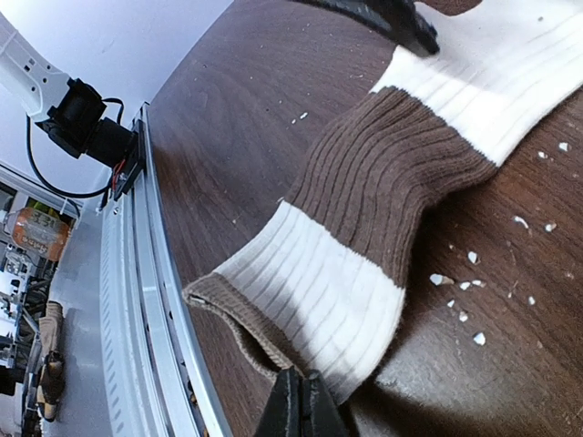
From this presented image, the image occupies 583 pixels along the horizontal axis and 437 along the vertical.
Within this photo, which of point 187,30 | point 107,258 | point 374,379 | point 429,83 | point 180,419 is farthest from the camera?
point 187,30

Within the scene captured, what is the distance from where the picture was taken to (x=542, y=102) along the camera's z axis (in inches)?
3.03

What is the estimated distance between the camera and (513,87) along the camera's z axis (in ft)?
0.28

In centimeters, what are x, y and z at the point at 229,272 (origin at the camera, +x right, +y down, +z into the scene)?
(-3.0, 2.5, 13.4)

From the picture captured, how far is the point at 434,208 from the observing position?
0.316 ft

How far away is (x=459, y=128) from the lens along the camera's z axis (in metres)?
0.10

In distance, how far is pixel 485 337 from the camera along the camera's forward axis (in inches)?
2.74

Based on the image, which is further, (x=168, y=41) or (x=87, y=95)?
(x=168, y=41)

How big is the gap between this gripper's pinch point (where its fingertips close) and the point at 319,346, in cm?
1.4

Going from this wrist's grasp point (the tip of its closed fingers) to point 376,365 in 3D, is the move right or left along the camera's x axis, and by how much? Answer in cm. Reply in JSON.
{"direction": "right", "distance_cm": 2.3}

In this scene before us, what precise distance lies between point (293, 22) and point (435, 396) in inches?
11.18

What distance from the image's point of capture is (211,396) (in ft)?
0.41

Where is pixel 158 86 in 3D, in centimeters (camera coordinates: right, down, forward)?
(-28.7, -27.3, 56.4)

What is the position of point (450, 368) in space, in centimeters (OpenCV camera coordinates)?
(4.3, 4.3, 7.2)

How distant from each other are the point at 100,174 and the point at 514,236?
725 millimetres

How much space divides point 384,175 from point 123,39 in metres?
0.62

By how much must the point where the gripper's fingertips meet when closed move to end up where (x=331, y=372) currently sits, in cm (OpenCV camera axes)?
(1.0, -0.3, 0.1)

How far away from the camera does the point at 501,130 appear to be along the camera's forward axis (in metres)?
0.09

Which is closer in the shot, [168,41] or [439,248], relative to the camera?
[439,248]

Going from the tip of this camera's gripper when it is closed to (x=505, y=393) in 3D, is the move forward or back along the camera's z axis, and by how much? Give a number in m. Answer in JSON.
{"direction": "back", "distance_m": 0.033}

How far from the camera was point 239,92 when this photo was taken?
241mm

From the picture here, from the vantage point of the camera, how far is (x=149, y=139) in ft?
1.27

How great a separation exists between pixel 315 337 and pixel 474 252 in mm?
60

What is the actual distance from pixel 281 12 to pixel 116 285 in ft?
1.04

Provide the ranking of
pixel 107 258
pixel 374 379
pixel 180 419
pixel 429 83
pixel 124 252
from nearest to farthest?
pixel 374 379 → pixel 429 83 → pixel 180 419 → pixel 124 252 → pixel 107 258

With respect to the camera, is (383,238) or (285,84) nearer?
(383,238)

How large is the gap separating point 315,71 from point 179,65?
1.444 ft
